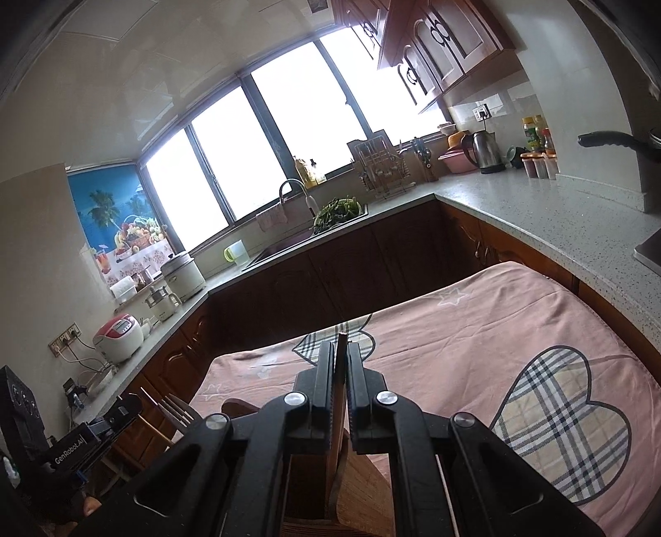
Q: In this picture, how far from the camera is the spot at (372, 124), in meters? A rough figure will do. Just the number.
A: 1.65
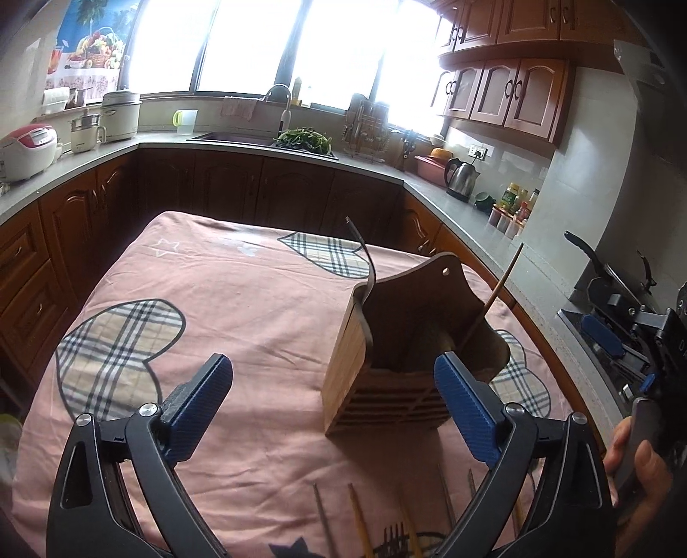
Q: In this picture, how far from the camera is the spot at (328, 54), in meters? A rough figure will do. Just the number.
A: 1.41
